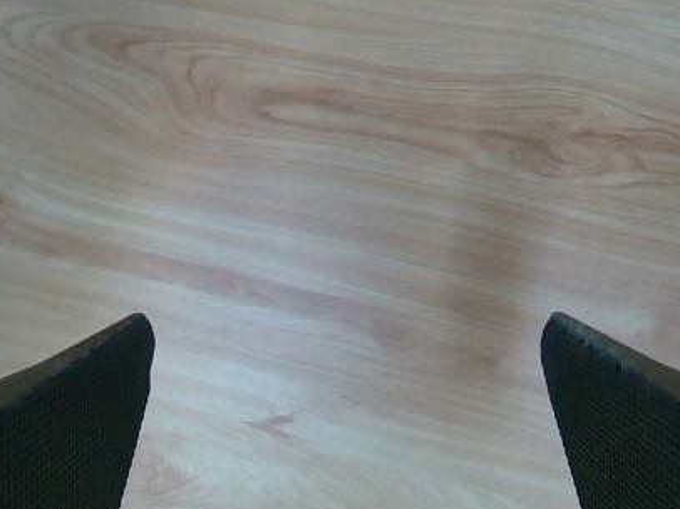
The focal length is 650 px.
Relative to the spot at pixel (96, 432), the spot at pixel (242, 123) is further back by 208 mm.
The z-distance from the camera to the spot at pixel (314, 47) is 320 mm.
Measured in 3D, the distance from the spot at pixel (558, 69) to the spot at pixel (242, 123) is 155 mm.
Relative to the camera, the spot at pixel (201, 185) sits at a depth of 331 mm.
